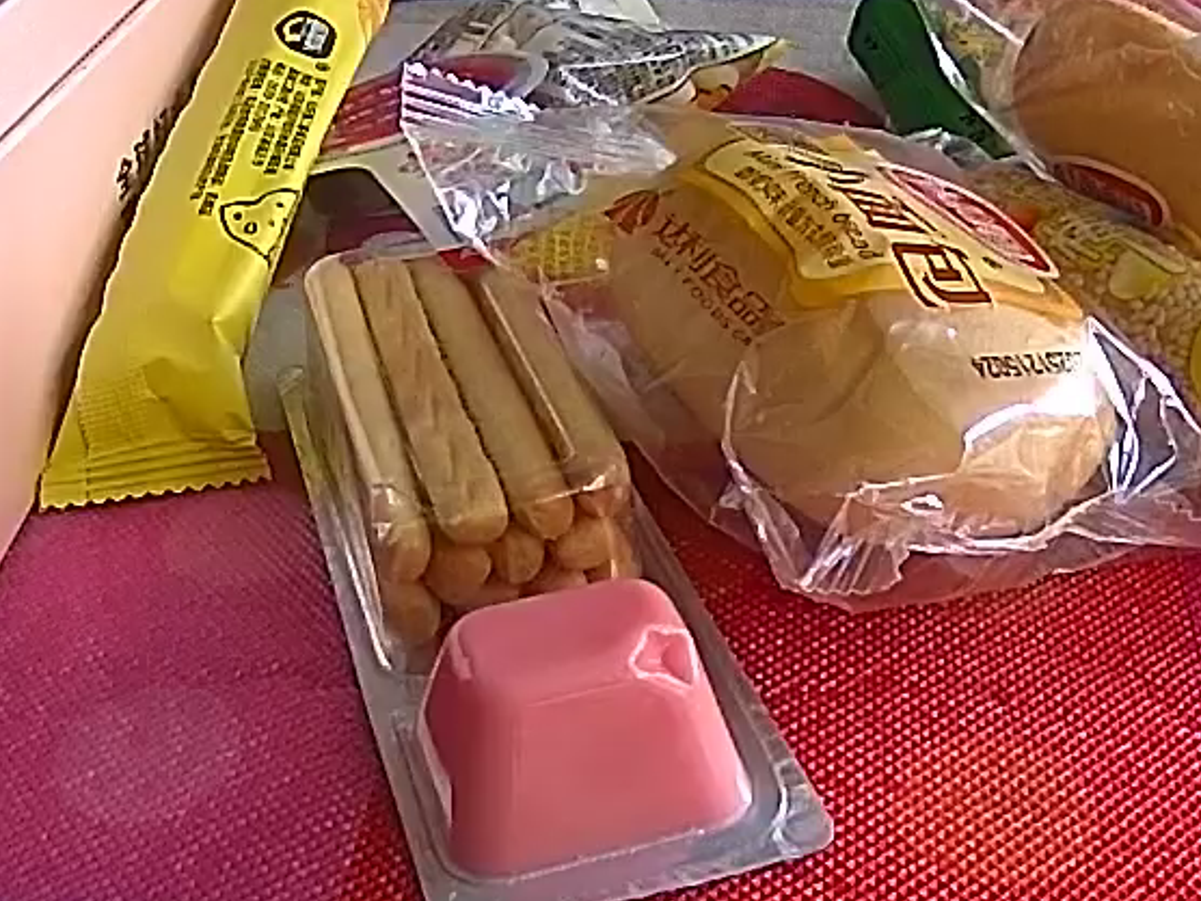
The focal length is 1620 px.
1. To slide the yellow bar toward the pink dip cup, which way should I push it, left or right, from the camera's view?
right
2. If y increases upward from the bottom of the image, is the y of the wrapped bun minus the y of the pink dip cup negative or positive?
positive
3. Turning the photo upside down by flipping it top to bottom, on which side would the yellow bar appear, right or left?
left
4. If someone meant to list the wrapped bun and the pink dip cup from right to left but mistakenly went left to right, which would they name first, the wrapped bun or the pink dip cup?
the pink dip cup
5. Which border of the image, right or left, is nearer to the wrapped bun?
right
